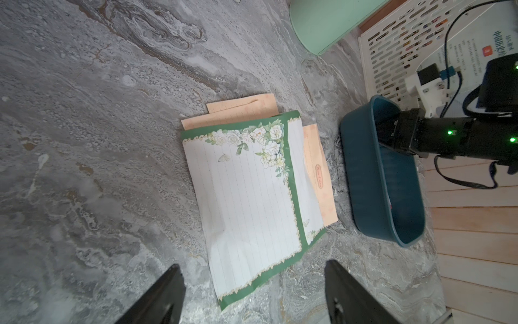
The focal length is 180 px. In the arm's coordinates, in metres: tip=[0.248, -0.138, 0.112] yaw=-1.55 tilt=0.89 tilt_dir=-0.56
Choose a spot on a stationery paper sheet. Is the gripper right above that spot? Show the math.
Stationery paper sheet: at (245, 159)
Going straight down, the gripper lands at: (197, 242)
Gap right in the image ≈ 0.042 m
Gap up in the image ≈ 0.080 m
Image right, in the arm's axes = (cos(yaw), sin(yaw)) = (cos(-1.55), sin(-1.55)) = (0.021, -1.000)
Image up, in the arm's axes = (-sin(yaw), cos(yaw)) = (1.000, 0.021)
Move = gap right · image right + gap up · image up = 0.042 · (0.021, -1.000) + 0.080 · (1.000, 0.021) = (0.081, -0.040) m
Goal = tip + move = (0.248, -0.138) + (0.081, -0.040) = (0.329, -0.178) m
Length of the move = √(0.081² + (-0.040)²) = 0.090 m
Lined up (within 0.02 m)? 0.090 ≥ 0.02, so no
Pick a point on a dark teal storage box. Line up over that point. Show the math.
Dark teal storage box: at (382, 172)
Going straight down, the gripper lands at: (197, 242)
Gap right in the image ≈ 0.260 m
Gap up in the image ≈ 0.082 m
Image right, in the arm's axes = (cos(yaw), sin(yaw)) = (cos(-1.55), sin(-1.55)) = (0.021, -1.000)
Image up, in the arm's axes = (-sin(yaw), cos(yaw)) = (1.000, 0.021)
Move = gap right · image right + gap up · image up = 0.260 · (0.021, -1.000) + 0.082 · (1.000, 0.021) = (0.087, -0.258) m
Goal = tip + move = (0.248, -0.138) + (0.087, -0.258) = (0.335, -0.396) m
Length of the move = √(0.087² + (-0.258)²) = 0.272 m
Already lined up (within 0.02 m)? 0.272 ≥ 0.02, so no
